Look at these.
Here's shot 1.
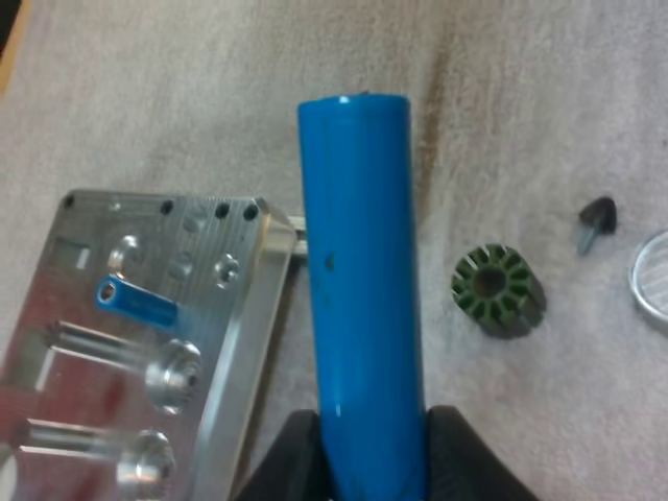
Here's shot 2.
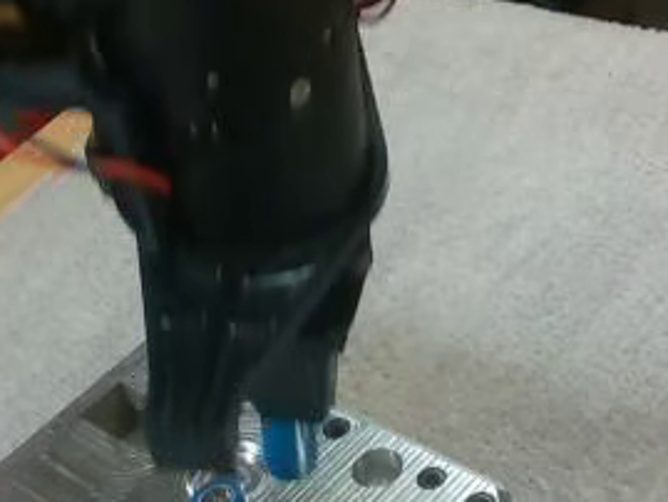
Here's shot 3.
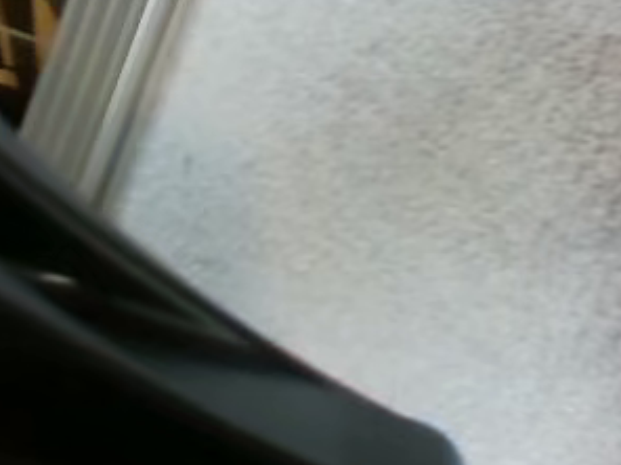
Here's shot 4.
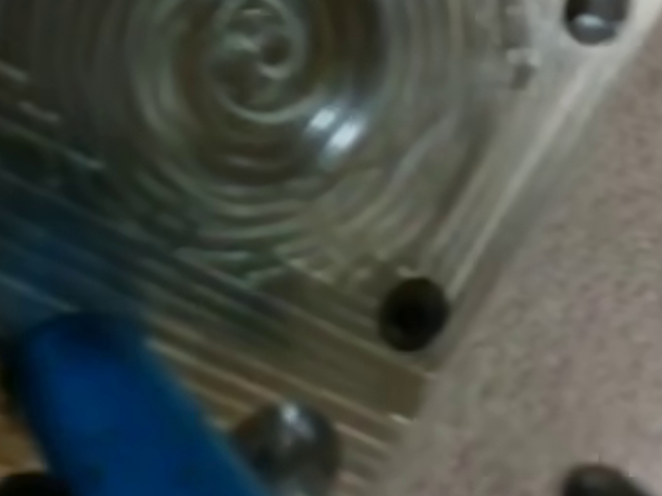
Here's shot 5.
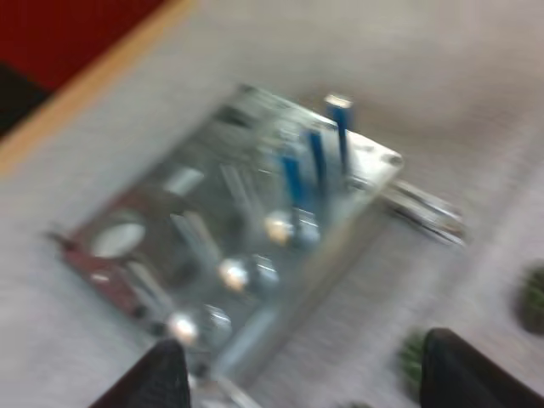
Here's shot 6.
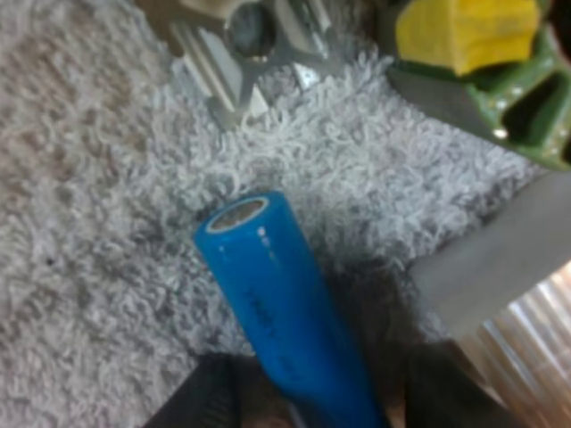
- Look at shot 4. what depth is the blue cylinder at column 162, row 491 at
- From where the picture was taken, the blue cylinder at column 162, row 491 is about 104 mm away.
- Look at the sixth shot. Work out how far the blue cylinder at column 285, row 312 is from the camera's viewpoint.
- From the lens, the blue cylinder at column 285, row 312 is about 84 mm away.
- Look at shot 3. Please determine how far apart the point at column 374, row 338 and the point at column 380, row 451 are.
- The estimated distance from the point at column 380, row 451 to the point at column 374, row 338 is 304 mm.
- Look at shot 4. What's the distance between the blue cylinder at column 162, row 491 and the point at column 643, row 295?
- distance from the blue cylinder at column 162, row 491 to the point at column 643, row 295 is roughly 159 mm
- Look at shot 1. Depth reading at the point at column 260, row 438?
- Relative to the camera, the point at column 260, row 438 sits at a depth of 373 mm.
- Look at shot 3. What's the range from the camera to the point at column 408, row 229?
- The distance from the camera to the point at column 408, row 229 is 421 mm.
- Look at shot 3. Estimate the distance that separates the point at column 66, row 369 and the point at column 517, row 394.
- The distance from the point at column 66, row 369 to the point at column 517, row 394 is 279 mm.
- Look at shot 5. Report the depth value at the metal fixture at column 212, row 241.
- The metal fixture at column 212, row 241 sits 385 mm from the camera.
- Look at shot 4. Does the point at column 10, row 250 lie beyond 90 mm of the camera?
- yes
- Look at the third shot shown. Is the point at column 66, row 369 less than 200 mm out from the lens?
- yes
